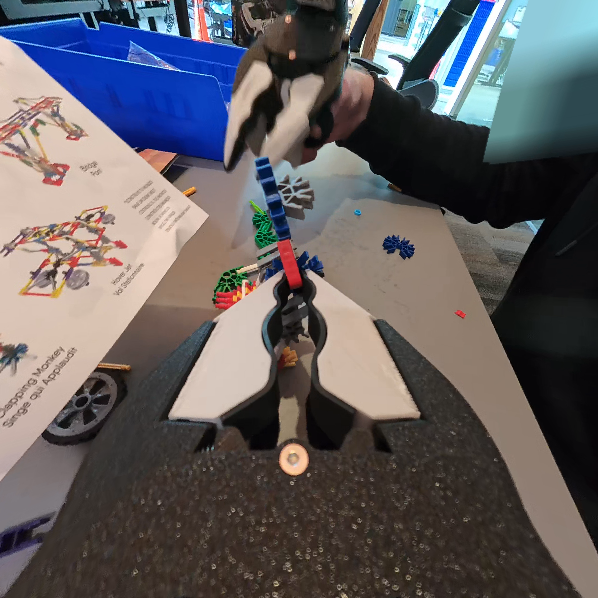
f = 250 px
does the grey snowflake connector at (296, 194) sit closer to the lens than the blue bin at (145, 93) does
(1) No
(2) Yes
2

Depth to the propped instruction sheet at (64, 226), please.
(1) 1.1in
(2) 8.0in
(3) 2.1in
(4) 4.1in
4

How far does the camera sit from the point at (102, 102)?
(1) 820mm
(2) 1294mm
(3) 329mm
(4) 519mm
3

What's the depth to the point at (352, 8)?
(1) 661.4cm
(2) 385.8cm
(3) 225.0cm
2

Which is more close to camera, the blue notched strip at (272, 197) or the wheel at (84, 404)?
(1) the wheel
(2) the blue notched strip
2

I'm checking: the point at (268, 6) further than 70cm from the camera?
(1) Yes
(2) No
1

